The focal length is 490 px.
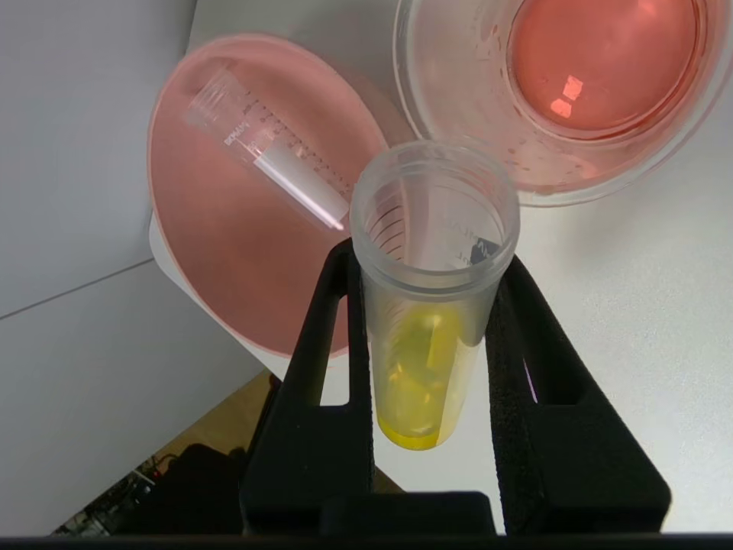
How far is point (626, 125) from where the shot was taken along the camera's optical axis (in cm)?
20.3

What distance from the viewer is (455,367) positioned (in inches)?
4.83

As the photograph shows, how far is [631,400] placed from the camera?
25.0 centimetres

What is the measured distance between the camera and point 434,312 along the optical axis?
10.3 centimetres

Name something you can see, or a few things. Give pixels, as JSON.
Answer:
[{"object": "beaker", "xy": [569, 92]}]

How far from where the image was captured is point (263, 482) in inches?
2.70

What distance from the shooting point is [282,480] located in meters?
0.07

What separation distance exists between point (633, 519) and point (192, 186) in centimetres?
25.8

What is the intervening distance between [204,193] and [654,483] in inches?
10.22

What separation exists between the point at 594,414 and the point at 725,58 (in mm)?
176

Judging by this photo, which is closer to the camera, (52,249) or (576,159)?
(576,159)

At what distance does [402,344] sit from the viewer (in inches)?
4.56

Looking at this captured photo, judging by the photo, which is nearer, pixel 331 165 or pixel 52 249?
pixel 331 165

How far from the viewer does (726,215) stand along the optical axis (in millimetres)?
199

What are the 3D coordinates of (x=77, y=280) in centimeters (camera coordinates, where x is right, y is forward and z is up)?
(-21.4, 36.9, -0.4)

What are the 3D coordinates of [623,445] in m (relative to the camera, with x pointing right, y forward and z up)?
(0.037, 0.070, -0.025)

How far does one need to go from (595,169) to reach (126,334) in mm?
422

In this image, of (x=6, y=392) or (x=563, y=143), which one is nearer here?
(x=563, y=143)
